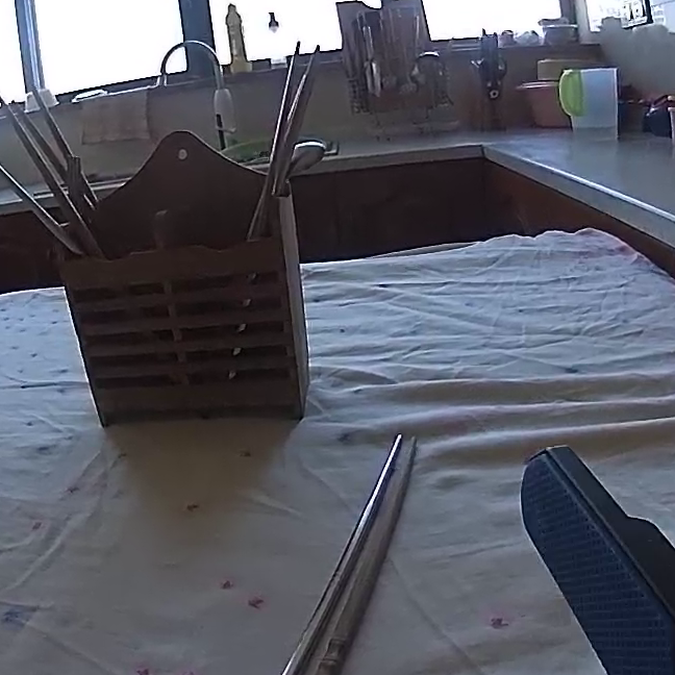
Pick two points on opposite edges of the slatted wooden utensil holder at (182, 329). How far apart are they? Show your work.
Actual size: about 19.2 cm
Edges: (170, 136), (193, 415)
Size in the image = sqrt((193 - 170)^2 + (415 - 136)^2) = 280 px
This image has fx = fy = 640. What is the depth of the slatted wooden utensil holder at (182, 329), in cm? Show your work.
Distance = focal length * actual size / size in the image = 640 * 19.2 / 280 = 43.9 cm
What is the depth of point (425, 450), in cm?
33.7
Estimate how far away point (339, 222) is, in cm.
150.8
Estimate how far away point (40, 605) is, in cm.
24.6
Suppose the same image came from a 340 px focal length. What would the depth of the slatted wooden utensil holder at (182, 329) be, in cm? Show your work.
Distance = focal length * actual size / size in the image = 340 * 19.2 / 280 = 23.3 cm
